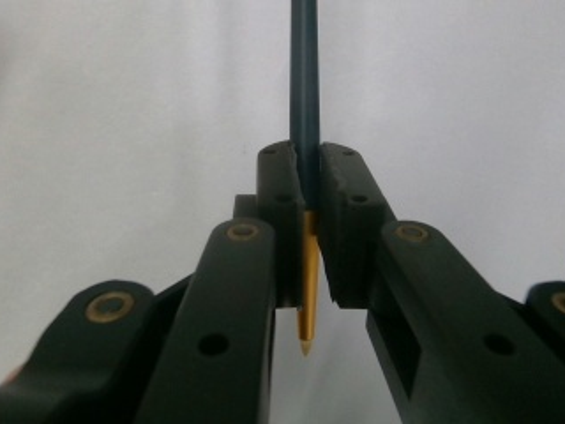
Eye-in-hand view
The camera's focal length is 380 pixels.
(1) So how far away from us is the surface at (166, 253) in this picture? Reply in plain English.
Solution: It's 15.6 cm away.
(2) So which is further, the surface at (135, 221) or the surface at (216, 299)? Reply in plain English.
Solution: It's the surface at (135, 221).
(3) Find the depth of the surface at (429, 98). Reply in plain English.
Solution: Its depth is about 16.4 cm.
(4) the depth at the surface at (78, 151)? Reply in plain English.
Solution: Maybe 15.6 cm.
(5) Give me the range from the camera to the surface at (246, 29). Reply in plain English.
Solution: Somewhere near 16.2 cm.
